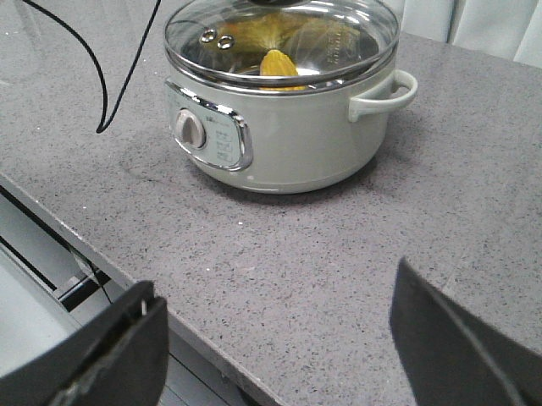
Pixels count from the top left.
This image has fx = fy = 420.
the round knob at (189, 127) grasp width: 2.8cm
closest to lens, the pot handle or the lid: the pot handle
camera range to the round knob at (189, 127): 39.4cm
